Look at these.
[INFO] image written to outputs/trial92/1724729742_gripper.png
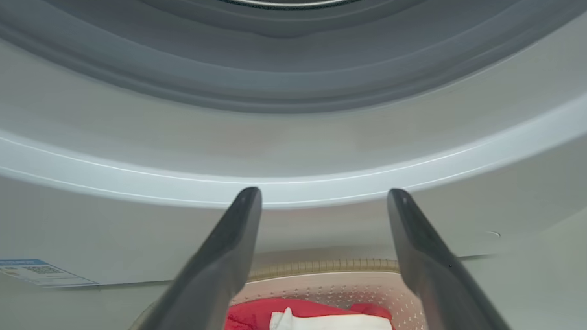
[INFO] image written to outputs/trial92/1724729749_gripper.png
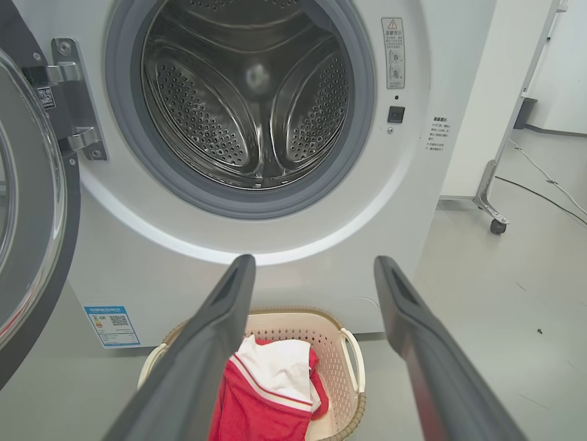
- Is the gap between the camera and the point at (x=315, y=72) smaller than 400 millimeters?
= nope
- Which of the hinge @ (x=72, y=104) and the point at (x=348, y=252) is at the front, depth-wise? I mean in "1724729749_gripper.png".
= hinge @ (x=72, y=104)
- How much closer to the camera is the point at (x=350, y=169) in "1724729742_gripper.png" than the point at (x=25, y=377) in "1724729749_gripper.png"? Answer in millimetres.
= 279
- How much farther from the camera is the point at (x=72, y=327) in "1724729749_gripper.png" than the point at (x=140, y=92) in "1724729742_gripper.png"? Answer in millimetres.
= 412
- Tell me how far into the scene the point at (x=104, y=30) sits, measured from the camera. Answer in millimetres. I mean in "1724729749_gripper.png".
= 347
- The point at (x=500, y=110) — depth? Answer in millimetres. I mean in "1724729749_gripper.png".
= 1012
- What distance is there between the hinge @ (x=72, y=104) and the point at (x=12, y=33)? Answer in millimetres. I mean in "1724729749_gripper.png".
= 91
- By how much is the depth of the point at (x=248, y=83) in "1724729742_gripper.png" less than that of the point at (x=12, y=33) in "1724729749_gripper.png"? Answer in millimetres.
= 135
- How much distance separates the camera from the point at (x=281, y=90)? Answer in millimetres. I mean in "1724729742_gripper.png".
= 162
